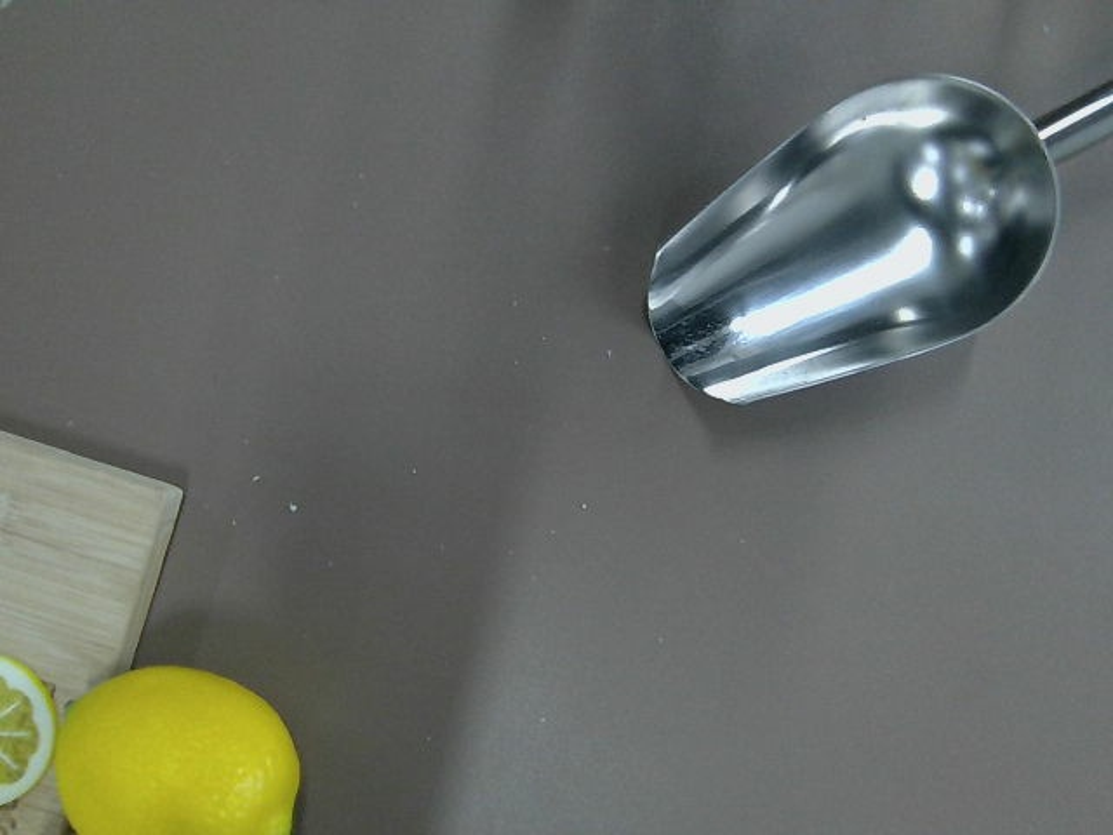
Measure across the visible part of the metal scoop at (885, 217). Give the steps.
Real size ~ 9.7 cm
Endpoints: (846, 99), (929, 348)
Apparent size = sqrt((929 - 846)**2 + (348 - 99)**2) = 262 px
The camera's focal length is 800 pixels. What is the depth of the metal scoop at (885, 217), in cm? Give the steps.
Depth = focal length * real size / apparent size = 800 * 9.7 / 262 = 29.6 cm
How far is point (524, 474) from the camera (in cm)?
32.9
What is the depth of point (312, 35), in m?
0.337
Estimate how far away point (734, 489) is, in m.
0.327
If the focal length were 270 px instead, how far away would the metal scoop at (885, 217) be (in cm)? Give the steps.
Depth = focal length * real size / apparent size = 270 * 9.7 / 262 = 10.0 cm
